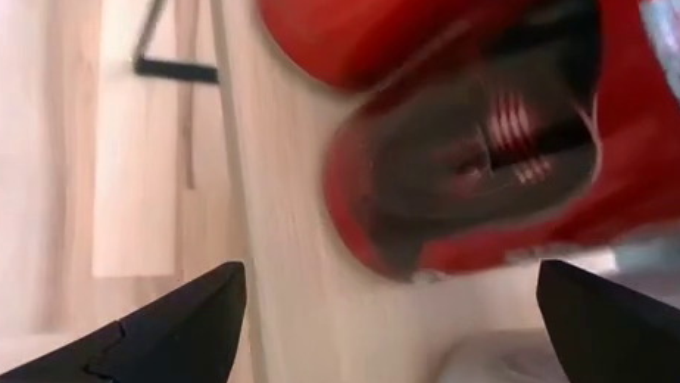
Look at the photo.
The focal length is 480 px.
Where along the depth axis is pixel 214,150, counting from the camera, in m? It's about 0.303 m away.
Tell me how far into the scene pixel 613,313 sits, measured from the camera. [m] Its depth is about 0.080 m.
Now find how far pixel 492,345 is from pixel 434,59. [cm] 9.5 cm
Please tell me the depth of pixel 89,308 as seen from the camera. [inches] It's about 9.6 in away.
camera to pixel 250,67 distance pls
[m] I'd estimate 0.161 m.
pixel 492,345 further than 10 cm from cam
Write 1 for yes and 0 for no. 1
